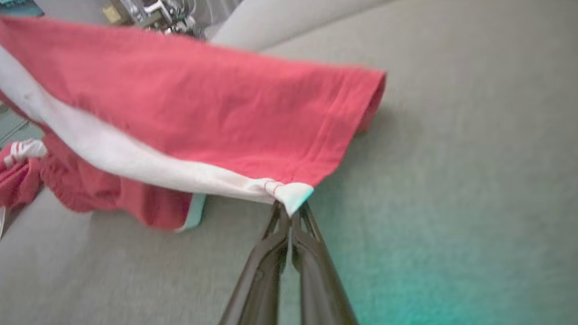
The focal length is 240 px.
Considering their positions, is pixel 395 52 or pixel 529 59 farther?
pixel 395 52

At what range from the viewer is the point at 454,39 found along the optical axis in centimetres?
19.8

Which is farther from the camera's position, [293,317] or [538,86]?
[538,86]

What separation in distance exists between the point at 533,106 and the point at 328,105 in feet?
0.371

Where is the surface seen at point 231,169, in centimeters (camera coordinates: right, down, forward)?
(-3.2, 0.4, 13.1)

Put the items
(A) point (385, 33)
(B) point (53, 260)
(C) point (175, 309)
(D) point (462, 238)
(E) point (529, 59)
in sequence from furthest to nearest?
(A) point (385, 33), (B) point (53, 260), (E) point (529, 59), (C) point (175, 309), (D) point (462, 238)

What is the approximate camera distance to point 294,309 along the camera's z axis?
0.105 m

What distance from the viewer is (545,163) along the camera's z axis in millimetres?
108

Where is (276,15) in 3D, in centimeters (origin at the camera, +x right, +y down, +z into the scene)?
(-3.1, -36.7, 61.7)

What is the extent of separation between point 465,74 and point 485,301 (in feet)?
0.475

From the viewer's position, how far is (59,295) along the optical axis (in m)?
0.167

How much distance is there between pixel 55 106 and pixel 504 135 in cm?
26.1

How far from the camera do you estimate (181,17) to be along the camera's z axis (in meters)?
2.701

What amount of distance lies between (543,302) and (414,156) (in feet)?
0.270

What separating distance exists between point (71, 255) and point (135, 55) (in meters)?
0.176

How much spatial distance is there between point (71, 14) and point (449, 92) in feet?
11.931

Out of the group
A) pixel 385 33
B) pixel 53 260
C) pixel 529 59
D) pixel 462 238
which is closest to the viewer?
pixel 462 238

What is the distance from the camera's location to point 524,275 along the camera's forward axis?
0.087m

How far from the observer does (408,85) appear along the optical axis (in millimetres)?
175

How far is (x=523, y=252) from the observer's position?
0.091m

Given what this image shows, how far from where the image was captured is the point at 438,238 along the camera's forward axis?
104 mm

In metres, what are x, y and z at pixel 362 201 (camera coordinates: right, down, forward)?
(0.040, 0.021, 0.128)
